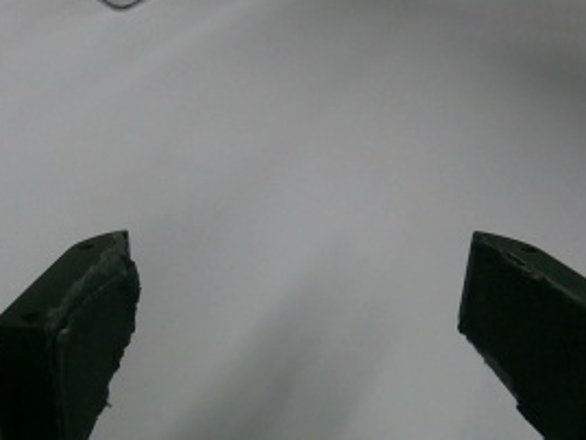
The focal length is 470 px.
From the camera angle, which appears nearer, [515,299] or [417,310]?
[515,299]

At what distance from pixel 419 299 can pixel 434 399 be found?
0.04 meters

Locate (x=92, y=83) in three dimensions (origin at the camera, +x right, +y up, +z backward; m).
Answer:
(-0.105, 0.071, -0.240)

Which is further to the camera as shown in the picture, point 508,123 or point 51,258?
point 508,123

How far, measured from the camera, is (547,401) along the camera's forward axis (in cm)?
7.8

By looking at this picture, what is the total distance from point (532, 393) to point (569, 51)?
0.32m

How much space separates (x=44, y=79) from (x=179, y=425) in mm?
187

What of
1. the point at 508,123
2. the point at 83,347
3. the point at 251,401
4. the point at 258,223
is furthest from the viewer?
the point at 508,123

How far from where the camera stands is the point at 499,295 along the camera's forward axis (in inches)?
3.48

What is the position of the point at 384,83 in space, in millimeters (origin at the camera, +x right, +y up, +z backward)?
(52, 79, -280)

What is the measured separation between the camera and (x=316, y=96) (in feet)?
0.86

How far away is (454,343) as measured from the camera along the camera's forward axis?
0.19 meters

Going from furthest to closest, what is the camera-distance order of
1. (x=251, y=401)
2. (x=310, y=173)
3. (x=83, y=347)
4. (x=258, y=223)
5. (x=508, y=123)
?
(x=508, y=123) > (x=310, y=173) > (x=258, y=223) > (x=251, y=401) > (x=83, y=347)

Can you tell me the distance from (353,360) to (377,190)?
0.09 meters

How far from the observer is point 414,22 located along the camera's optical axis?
0.32m

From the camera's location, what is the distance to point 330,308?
19.3 centimetres

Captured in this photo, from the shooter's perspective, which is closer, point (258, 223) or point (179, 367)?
point (179, 367)

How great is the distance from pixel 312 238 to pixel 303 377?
62mm

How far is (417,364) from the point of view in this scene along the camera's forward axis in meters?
0.19

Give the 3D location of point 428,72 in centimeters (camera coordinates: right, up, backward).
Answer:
(8.0, 8.8, -29.3)

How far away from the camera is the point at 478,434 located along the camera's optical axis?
0.17 meters

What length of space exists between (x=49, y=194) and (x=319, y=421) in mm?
146

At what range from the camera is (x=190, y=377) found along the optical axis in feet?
0.55
